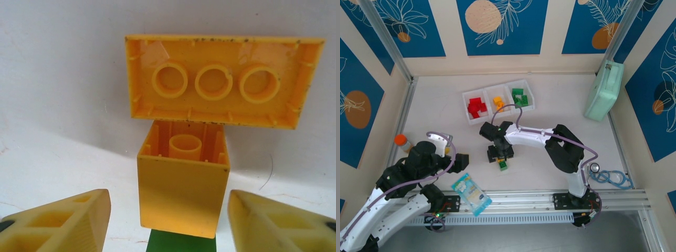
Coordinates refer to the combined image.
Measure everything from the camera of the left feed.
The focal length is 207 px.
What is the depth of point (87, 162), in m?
0.12
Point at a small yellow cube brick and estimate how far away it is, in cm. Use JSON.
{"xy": [184, 194], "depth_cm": 7.6}
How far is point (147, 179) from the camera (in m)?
0.08
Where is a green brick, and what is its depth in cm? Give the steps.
Location: (181, 244)
Endpoints: (148, 240), (215, 240)
Span in pixels = 215 - 148 = 67 px
Physical span ≈ 3.2 cm
Depth = focal length × physical span / span in pixels = 207 × 3.2 / 67 = 9.9 cm
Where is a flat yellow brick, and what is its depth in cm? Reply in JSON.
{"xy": [220, 81], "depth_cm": 7.8}
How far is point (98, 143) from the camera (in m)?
0.11
